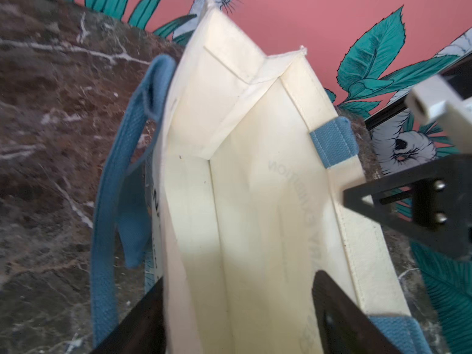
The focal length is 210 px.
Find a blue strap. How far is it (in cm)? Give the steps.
Location: (332, 137)
Opposite edges: (327, 122), (344, 159)
Span in pixels = √((344 − 327)² + (159 − 122)²) = 41 px
Physical span ≈ 3.5 cm
Distance from the camera = focal length × physical span ÷ span in pixels = 210 × 3.5 ÷ 41 = 17.9 cm
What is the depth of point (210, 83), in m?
0.202
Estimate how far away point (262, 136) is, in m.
0.238
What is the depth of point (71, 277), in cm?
23.6
